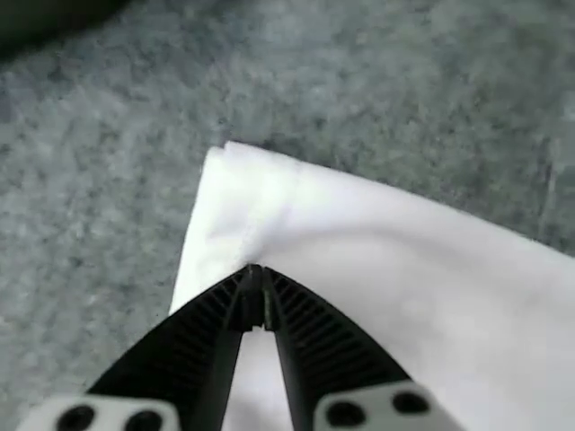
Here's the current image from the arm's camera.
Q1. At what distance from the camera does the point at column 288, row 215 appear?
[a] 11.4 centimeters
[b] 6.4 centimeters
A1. [a] 11.4 centimeters

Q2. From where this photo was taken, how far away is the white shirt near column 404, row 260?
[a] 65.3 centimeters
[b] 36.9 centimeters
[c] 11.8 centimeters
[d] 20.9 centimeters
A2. [c] 11.8 centimeters

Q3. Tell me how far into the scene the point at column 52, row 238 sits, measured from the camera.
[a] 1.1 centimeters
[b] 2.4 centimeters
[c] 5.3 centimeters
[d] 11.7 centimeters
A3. [d] 11.7 centimeters

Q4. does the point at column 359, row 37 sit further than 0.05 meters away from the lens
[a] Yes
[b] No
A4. [a] Yes

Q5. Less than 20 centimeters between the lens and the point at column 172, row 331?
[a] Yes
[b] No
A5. [a] Yes

